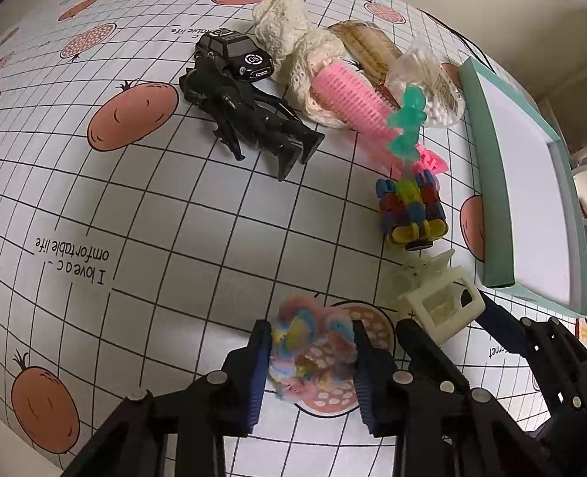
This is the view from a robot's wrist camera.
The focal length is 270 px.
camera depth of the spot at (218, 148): 13.9cm
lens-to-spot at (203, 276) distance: 12.0cm
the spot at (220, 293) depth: 12.0cm
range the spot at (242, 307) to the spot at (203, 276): 2.4cm
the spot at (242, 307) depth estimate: 12.0cm
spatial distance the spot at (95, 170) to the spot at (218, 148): 7.6cm
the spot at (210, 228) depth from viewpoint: 12.7cm
